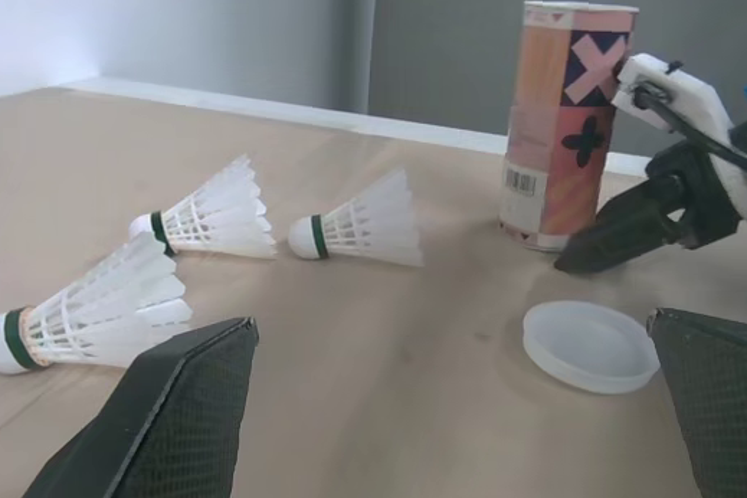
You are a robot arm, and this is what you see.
**Could you estimate how far the patterned tube @ (x=567, y=120) is from the camera (cm)? Number only.**
35.0

**is the patterned tube @ (x=567, y=120) over 10 centimetres wide**
Nope

**Compute the real length of the patterned tube @ (x=567, y=120). (Unit: cm) Number only.**
15.0

